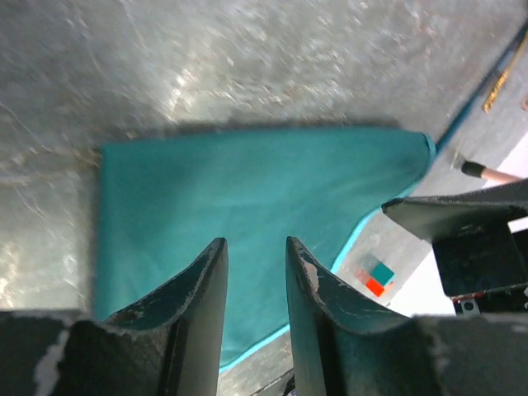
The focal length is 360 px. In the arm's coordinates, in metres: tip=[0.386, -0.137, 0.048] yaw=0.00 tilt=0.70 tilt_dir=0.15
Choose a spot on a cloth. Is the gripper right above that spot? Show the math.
Cloth: pixel (257, 186)
Where the gripper would land: (211, 202)
Gap right in the image ≈ 0.027 m
Gap up in the image ≈ -0.006 m (as if seen from straight overhead; perspective puts the point's pixel above the landing spot)
Image right, in the arm's axes = (cos(yaw), sin(yaw)) = (cos(0.00), sin(0.00)) = (1.000, 0.000)
Image up, in the arm's axes = (-sin(yaw), cos(yaw)) = (0.000, 1.000)
Move = gap right × image right + gap up × image up = 0.027 × (1.000, 0.000) + (-0.006) × (0.000, 1.000) = (0.027, -0.006) m
Target = tip + move = (0.386, -0.137) + (0.027, -0.006) = (0.413, -0.143) m
Length of the move = √(0.027² + (-0.006)²) = 0.028 m
Lined up (within 0.02 m)? 0.028 ≥ 0.02, so no
